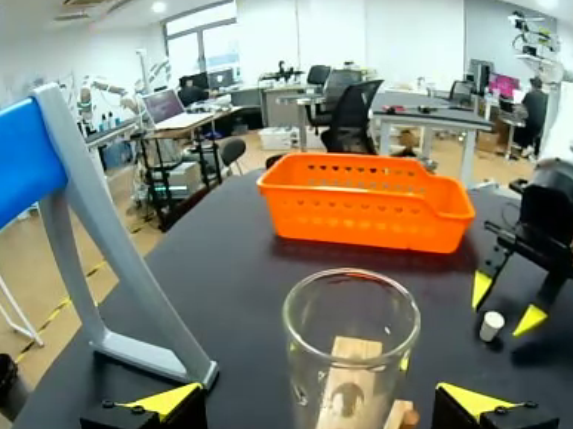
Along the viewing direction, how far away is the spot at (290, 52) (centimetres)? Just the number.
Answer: 485.7
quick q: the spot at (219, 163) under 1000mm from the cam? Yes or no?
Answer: No.
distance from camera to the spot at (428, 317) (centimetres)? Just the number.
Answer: 29.5
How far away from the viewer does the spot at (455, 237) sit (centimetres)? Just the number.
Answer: 37.0
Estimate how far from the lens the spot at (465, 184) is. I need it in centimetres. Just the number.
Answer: 167.7
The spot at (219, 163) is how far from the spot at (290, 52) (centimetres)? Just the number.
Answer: 330.4
